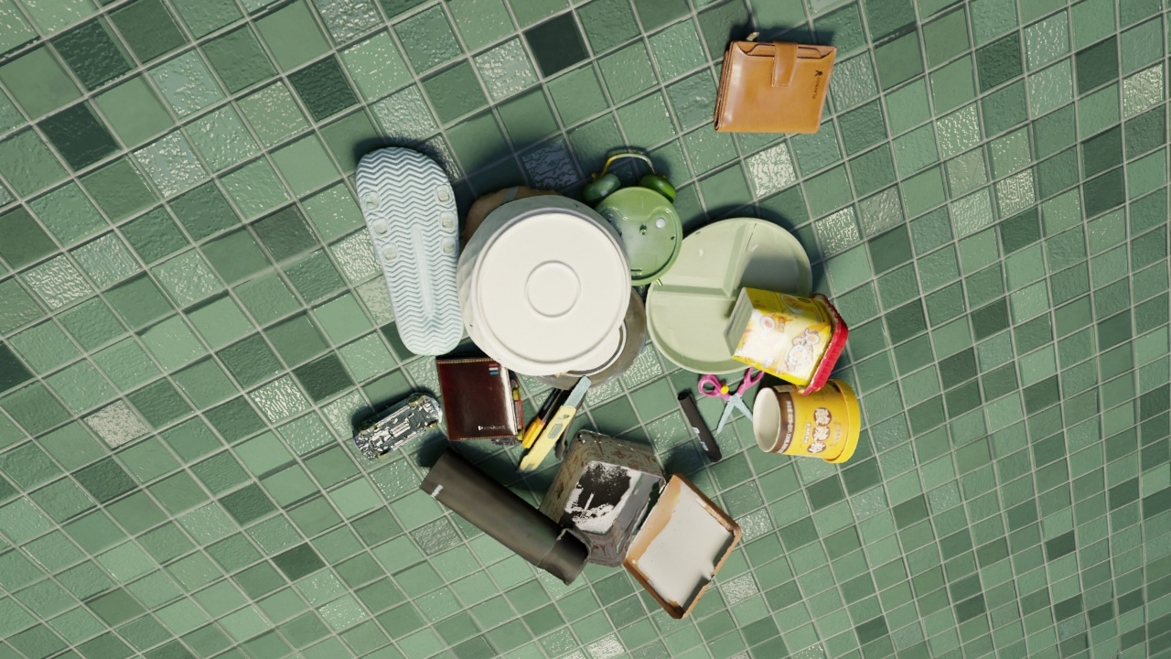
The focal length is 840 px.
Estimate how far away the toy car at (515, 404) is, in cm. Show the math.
Opposite edges: (515, 374), (496, 445)
Physical size ≈ 9.9 cm
Size in pixels = √((515 - 496)² + (445 - 374)²) = 73 px
Depth = focal length · physical size / size in pixels = 840 · 9.9 / 73 = 113.9 cm
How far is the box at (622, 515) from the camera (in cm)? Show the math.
Opposite edges: (562, 460), (721, 567)
Physical size ≈ 27.4 cm
Size in pixels = √((721 - 562)² + (567 - 460)²) = 192 px
Depth = focal length · physical size / size in pixels = 840 · 27.4 / 192 = 119.9 cm
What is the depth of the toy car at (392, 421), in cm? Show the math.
Opposite edges: (357, 448), (438, 402)
Physical size ≈ 12.2 cm
Size in pixels = √((438 - 357)² + (448 - 402)²) = 93 px
Depth = focal length · physical size / size in pixels = 840 · 12.2 / 93 = 110.2 cm
